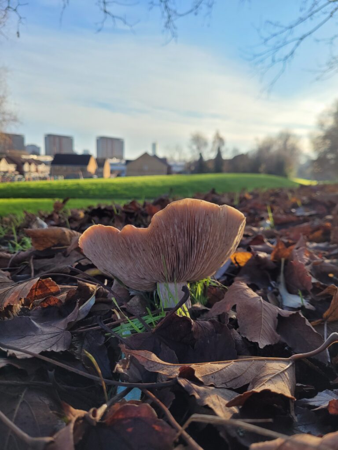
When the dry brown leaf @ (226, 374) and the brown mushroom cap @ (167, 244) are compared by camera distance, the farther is the brown mushroom cap.
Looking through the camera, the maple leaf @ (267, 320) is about 8.7 in away.
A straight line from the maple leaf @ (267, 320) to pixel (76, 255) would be 6.7 in long.
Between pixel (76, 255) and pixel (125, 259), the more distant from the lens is pixel (76, 255).
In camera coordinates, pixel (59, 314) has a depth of 8.7 in.
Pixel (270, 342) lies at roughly 8.1 in from the camera.
